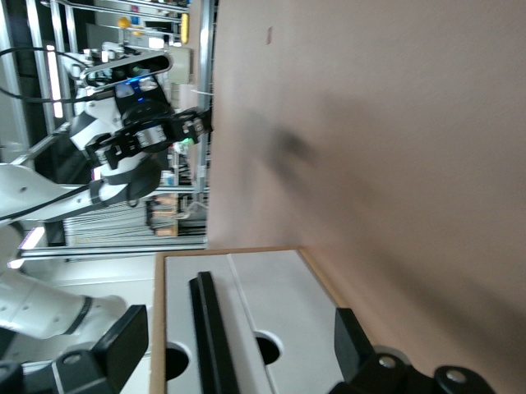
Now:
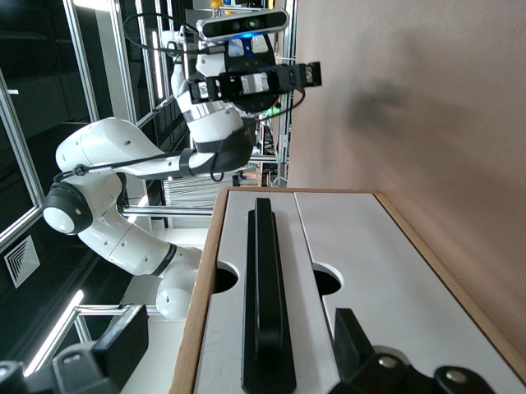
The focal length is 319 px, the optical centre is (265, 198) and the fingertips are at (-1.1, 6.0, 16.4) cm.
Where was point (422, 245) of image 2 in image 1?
[341, 302]
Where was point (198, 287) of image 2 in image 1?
[154, 375]
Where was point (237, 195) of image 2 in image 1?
[174, 262]
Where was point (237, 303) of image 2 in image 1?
[193, 386]
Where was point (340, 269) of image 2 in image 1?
[278, 335]
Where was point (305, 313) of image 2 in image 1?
[255, 387]
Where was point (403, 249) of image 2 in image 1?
[327, 308]
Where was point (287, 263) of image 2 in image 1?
[231, 334]
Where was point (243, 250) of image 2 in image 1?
[190, 326]
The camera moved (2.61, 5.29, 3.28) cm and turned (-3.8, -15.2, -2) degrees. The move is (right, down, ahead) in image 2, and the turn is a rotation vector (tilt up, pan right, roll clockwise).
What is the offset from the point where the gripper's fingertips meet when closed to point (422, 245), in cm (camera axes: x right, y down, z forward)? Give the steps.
Match in image 1: (341, 302)
Lens distortion: small
With the camera's turn undone = (341, 302) rotated by (3.8, 15.2, 2) degrees = (432, 293)
Disparity in y = 293 - 245 = 48 px
Pixels from centre = 293 - 198 = 95 px
Depth = (focal length * move down - pixels from centre * move ahead) / disparity = (319 * 5.29 - 95 * 3.28) / 48 = (1687.51 - 311.6) / 48 = 1375.91 / 48 = 28.7 cm
Right of the camera = (x - centre x) * depth / focal length = (422 - 265) * 28.7 / 319 = 14.1 cm
Down from the camera = (y - centre y) * depth / focal length = (245 - 198) * 28.7 / 319 = 4.2 cm
Offset = (right, down, depth) - fingertips = (14.1, 4.2, 28.7) - (-1.1, 6.0, 16.4) = (15.2, -1.8, 12.3) cm
If I closed now, would that point be between the fingertips? no
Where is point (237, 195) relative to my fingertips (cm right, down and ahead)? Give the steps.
Match in image 1: (174, 262)
Lens distortion: small
With the camera's turn undone = (174, 262) rotated by (3.8, 15.2, 2) degrees = (260, 236)
Disparity in y = 236 - 195 = 41 px
Pixels from centre = 236 - 198 = 38 px
Depth = (focal length * move down - pixels from centre * move ahead) / disparity = (319 * 5.29 - 38 * 3.28) / 41 = (1687.51 - 124.64) / 41 = 1562.87 / 41 = 38.1 cm
Right of the camera = (x - centre x) * depth / focal length = (237 - 265) * 38.1 / 319 = -3.3 cm
Down from the camera = (y - centre y) * depth / focal length = (195 - 198) * 38.1 / 319 = -0.4 cm
Offset = (right, down, depth) - fingertips = (-3.3, -0.4, 38.1) - (-1.1, 6.0, 16.4) = (-2.2, -6.4, 21.7) cm
If I closed now, would that point be between the fingertips? no
